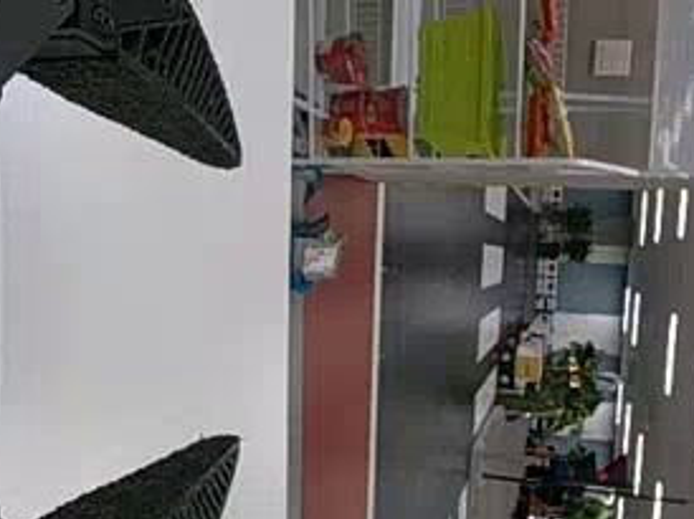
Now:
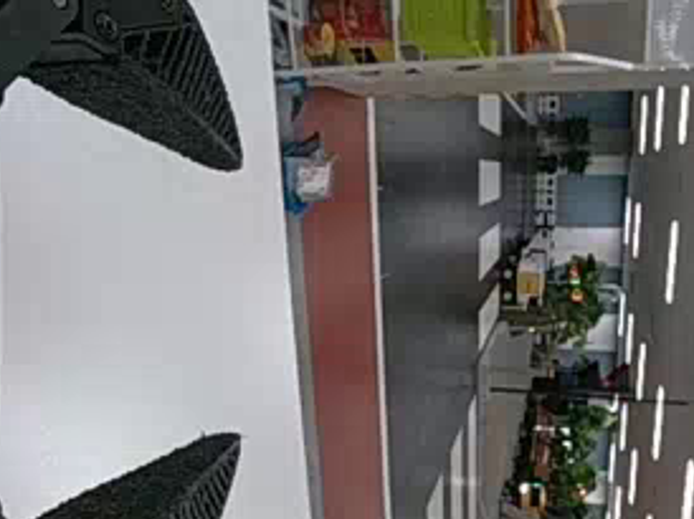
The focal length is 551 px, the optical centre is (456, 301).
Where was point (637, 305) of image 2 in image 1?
[635, 395]
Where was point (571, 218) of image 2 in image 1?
[571, 305]
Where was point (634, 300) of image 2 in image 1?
[632, 389]
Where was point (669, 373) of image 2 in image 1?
[668, 468]
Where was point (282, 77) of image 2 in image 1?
[298, 165]
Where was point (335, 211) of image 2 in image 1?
[339, 291]
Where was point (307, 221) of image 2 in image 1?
[310, 301]
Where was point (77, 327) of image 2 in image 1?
[58, 449]
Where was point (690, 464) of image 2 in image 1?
out of view
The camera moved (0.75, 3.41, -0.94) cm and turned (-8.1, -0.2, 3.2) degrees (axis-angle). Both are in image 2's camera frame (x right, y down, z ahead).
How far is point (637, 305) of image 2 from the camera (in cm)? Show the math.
In image 1: (635, 395)
Lens distortion: small
Corrected for the turn = (635, 395) rotated by (8.1, 0.2, -3.2) degrees = (638, 306)
Parallax in x = 638 - 637 = 1 px, too small to triangulate
Depth by eye ≈ 1020.4 cm
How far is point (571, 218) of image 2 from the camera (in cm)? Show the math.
In image 1: (571, 305)
Lens distortion: small
Corrected for the turn = (571, 305) rotated by (8.1, 0.2, -3.2) degrees = (572, 220)
Parallax in y = 220 - 218 = 2 px, too small to triangulate
Depth by eye ≈ 1066.9 cm
